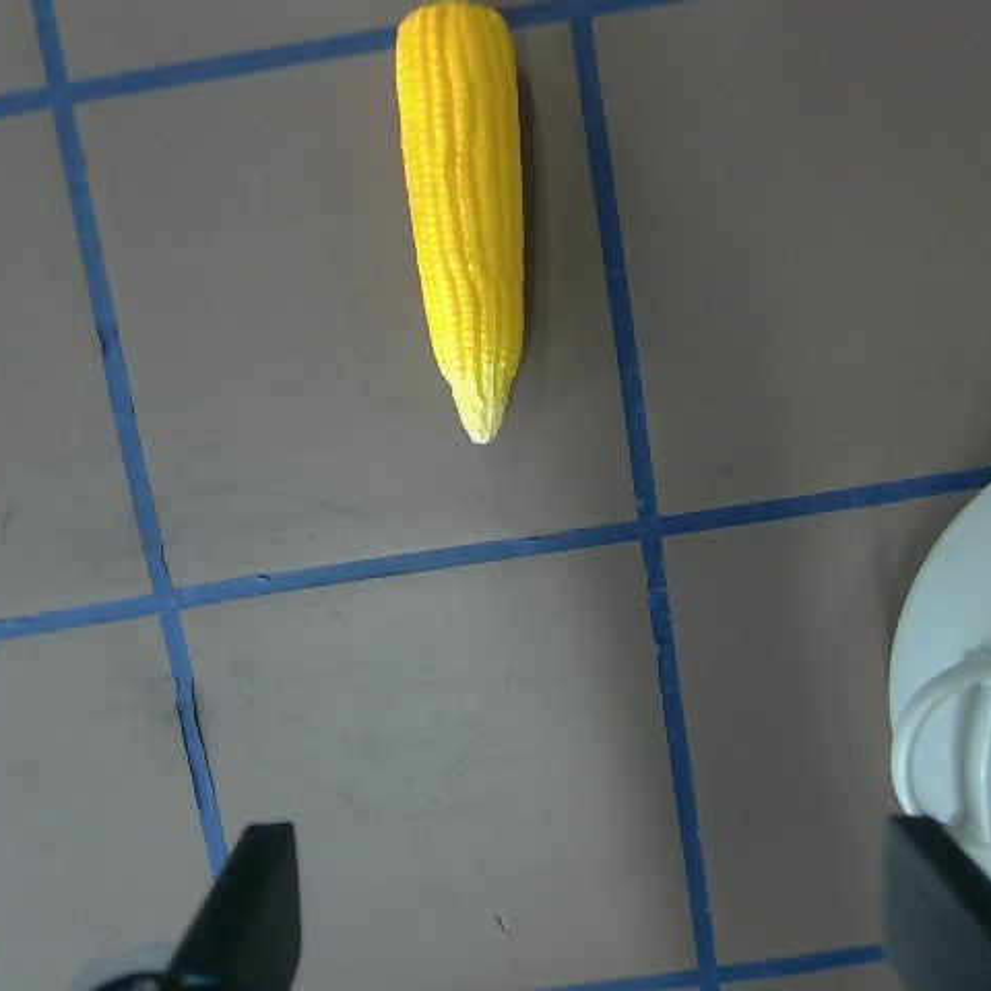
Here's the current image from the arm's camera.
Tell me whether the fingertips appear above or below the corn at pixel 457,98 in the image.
In the image, the fingertips are below the corn at pixel 457,98.

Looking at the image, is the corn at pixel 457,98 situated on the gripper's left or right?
Should be left.

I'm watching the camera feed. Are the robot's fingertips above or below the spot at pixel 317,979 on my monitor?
In the image, the robot's fingertips are above the spot at pixel 317,979.

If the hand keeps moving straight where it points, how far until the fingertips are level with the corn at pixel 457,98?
Estimated 24.9cm.

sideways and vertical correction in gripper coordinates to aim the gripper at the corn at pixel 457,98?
It's 3.3cm to the left and 19.6cm up in the gripper's frame.

